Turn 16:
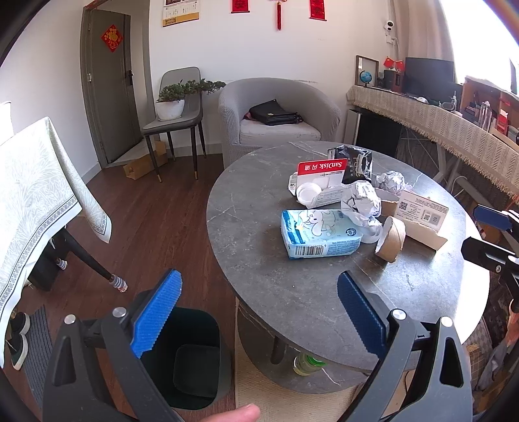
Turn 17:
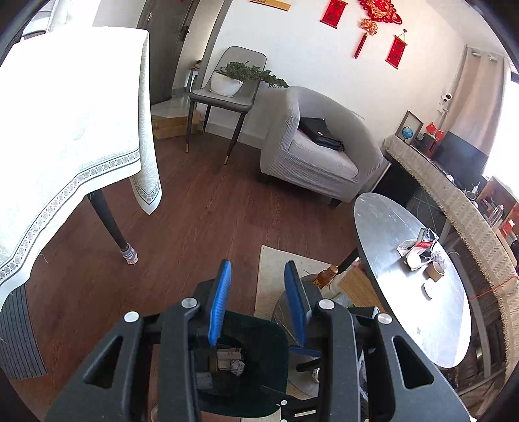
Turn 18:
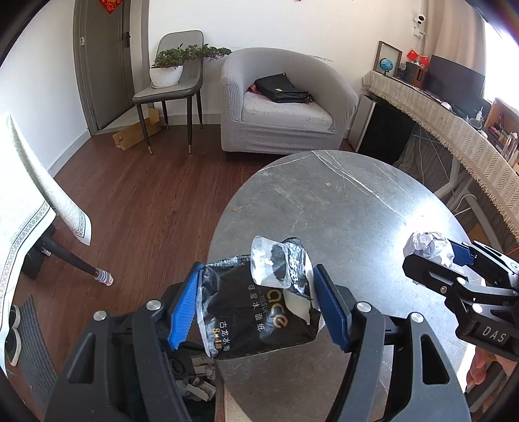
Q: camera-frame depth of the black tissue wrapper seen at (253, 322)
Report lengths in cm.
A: Roughly 8.8 cm.
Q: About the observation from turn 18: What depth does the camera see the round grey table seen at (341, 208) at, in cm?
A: Roughly 24.5 cm.
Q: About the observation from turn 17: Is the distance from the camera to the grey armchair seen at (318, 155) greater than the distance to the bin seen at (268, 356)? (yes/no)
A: Yes.
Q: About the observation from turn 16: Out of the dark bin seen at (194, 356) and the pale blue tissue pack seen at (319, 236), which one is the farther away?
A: The dark bin.
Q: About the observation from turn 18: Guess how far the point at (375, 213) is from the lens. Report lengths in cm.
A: Roughly 24.6 cm.
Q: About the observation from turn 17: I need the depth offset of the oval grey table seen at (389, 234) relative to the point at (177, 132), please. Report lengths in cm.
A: Roughly -107.5 cm.
